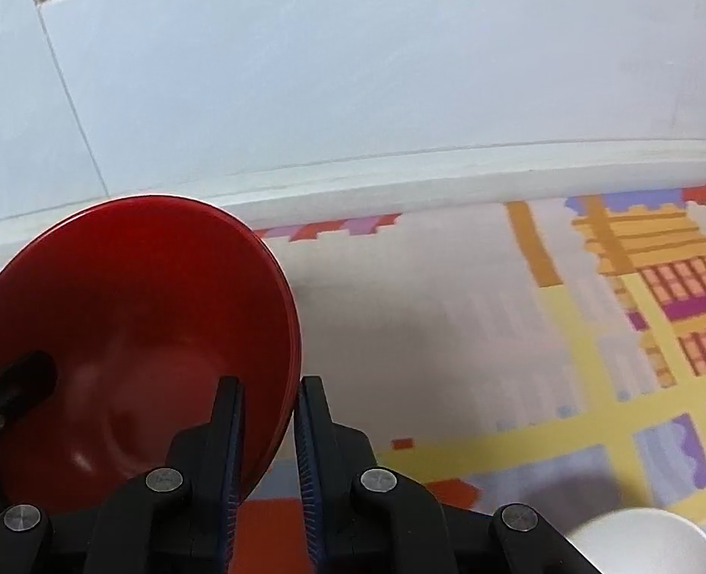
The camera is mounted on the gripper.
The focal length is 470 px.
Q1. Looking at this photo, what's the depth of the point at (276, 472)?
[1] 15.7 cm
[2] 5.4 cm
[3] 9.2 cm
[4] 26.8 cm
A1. [4]

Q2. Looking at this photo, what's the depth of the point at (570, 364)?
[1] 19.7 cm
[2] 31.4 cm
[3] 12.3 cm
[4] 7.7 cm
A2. [2]

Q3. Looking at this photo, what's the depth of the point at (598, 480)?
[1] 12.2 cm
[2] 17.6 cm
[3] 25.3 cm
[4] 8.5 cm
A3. [3]

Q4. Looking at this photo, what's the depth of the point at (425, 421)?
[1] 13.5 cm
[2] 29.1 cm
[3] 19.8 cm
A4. [2]

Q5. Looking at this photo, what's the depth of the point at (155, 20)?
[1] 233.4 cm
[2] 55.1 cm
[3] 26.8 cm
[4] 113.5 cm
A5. [3]

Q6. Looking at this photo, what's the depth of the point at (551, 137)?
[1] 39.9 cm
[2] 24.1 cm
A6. [1]

